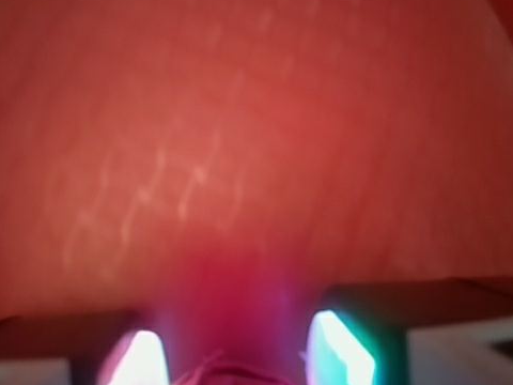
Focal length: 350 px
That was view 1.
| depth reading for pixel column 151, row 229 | 2.7in |
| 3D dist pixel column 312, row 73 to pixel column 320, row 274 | 1.7in |
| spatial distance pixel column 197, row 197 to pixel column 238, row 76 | 1.1in |
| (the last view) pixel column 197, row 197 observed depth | 2.8in |
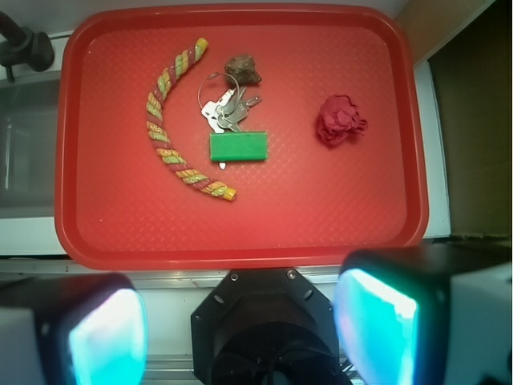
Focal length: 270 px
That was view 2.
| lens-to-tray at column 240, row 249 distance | 11.6in |
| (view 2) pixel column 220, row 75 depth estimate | 12.2in |
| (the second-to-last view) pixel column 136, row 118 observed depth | 2.8in |
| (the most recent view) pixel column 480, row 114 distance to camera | 10.2in |
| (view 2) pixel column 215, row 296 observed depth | 11.0in |
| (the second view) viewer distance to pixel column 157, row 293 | 11.6in |
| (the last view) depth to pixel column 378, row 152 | 12.0in |
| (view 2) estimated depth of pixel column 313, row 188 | 11.8in |
